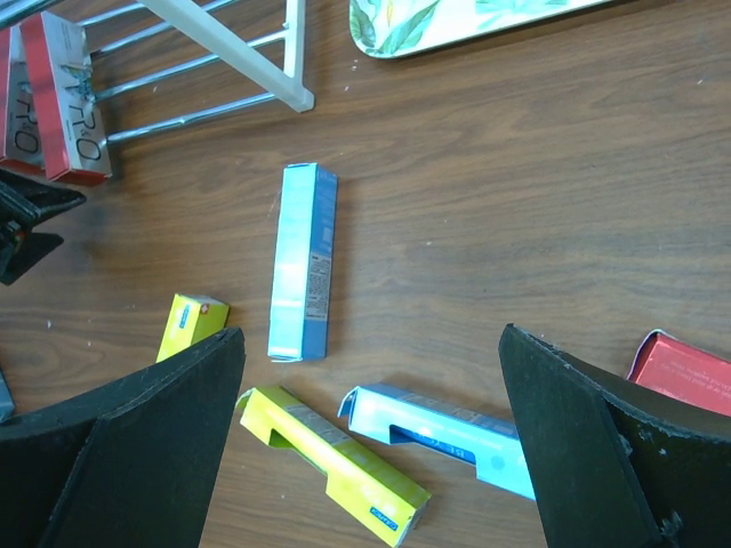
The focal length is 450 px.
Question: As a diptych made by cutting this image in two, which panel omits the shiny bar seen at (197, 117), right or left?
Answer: right

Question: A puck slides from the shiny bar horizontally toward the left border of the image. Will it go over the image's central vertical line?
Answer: no

